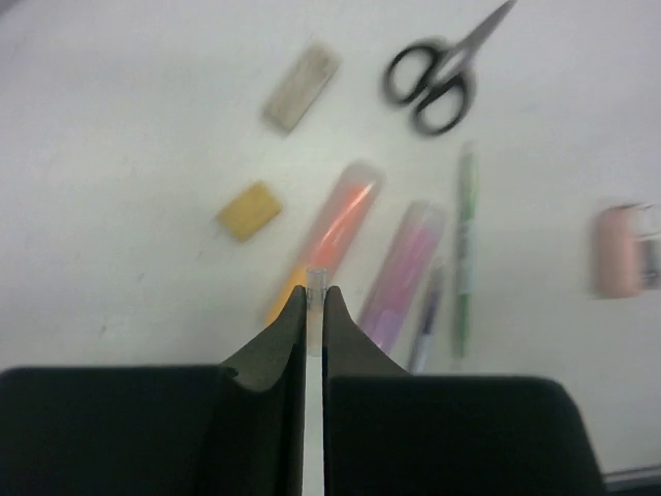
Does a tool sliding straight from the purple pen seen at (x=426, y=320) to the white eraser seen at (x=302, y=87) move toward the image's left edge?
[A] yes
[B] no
[A]
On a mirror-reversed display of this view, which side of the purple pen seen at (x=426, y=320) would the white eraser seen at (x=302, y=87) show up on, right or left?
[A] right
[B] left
[A]
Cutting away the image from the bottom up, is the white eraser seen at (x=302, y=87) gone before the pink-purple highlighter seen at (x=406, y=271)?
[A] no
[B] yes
[A]
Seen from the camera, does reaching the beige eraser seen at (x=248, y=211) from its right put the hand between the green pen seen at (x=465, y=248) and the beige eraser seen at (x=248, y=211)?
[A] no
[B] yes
[B]
